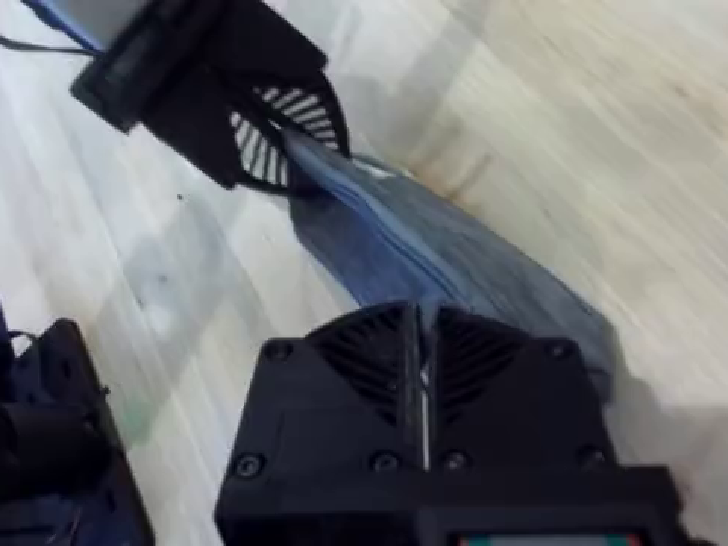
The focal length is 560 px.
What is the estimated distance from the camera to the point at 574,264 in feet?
0.990

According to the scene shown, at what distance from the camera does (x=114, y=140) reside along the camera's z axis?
20.04 inches

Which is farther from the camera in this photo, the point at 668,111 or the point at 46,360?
the point at 46,360

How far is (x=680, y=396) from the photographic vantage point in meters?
0.263

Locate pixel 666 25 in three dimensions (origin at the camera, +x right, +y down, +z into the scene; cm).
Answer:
(17.6, -14.5, 30.6)

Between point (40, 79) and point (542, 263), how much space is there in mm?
540

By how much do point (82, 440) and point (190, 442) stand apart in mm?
76

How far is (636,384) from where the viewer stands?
0.274m

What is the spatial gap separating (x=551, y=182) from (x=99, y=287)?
36.6cm

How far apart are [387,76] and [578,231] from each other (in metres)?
0.177

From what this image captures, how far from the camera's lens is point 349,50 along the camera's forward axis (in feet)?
1.348

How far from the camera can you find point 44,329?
0.492 m

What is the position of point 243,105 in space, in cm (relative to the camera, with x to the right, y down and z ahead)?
(-6.1, -8.6, 28.9)

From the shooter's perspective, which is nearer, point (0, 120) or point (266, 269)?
point (266, 269)

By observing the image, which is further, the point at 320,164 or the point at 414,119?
the point at 414,119

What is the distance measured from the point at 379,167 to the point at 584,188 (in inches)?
5.30

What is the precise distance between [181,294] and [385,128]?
0.198 metres

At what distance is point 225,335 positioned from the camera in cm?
40.3

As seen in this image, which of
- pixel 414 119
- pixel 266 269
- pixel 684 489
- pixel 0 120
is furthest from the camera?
pixel 0 120

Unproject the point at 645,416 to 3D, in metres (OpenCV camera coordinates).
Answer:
(0.141, 0.072, 0.269)

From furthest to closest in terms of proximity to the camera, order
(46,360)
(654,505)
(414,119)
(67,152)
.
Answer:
1. (67,152)
2. (46,360)
3. (414,119)
4. (654,505)

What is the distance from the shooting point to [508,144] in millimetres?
336

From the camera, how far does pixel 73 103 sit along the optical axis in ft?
1.804
